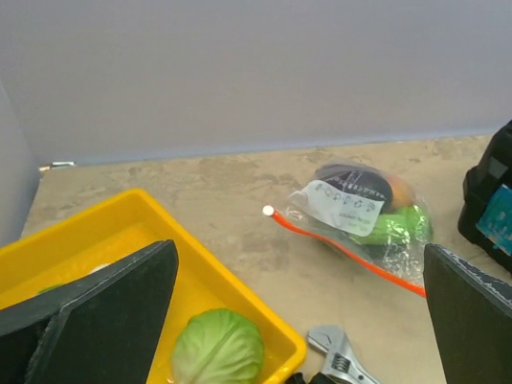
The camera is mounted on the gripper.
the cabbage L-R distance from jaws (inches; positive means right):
-4
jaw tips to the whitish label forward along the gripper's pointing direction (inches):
11
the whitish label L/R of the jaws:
right
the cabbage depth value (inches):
16
